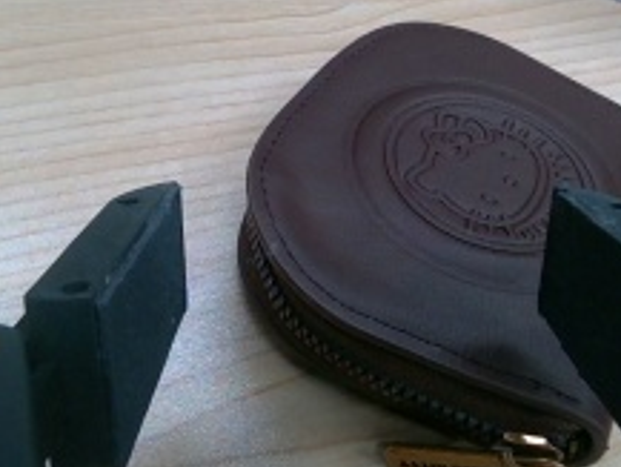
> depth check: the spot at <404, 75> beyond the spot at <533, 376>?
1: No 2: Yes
2
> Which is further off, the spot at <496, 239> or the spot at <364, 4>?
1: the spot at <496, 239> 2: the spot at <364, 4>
2
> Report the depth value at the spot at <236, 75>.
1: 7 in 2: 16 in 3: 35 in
1
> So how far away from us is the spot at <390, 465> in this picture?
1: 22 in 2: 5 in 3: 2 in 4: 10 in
2
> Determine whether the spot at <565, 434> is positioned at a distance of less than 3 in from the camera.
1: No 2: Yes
1
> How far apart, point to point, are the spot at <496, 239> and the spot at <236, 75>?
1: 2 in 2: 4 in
2
